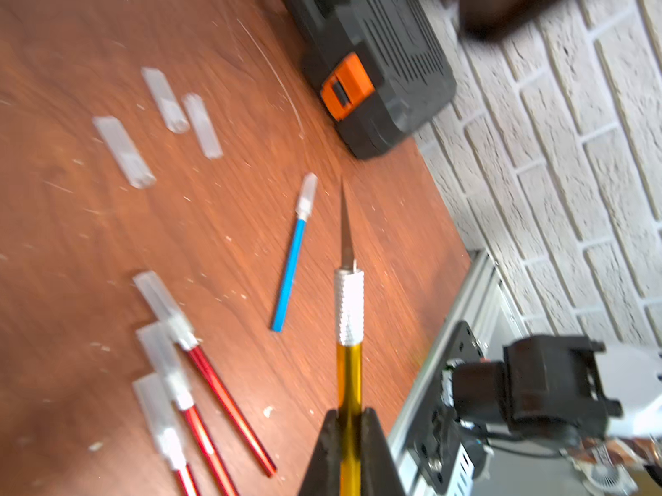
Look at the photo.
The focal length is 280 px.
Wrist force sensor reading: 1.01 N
- In terms of depth, which comes first from the camera: pixel <191, 327> or pixel <326, 270>?
- pixel <191, 327>
- depth check: pixel <67, 296> beyond pixel <218, 167>?
- no
- Compared to the gold knife near <349, 368>, how much farther from the lens is pixel <266, 166>? Roughly is fine.
- 0.17 m
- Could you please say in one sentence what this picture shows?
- A gripper holds a gold-handled craft knife above a reddish-brown wooden surface where red and blue slender tools and clear plastic caps are laid out.
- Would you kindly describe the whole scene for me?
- A craft knife with a gold handle and a pointed blade is held in dark gripper jaws over a reddish-brown wooden tabletop. Three red-handled tools and one blue-handled tool, all with translucent caps, lie on the table near three loose clear caps. A black device with an orange part sits near the far edge, with a white brick-patterned wall and some black equipment beyond it.
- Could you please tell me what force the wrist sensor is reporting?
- 1.01 N
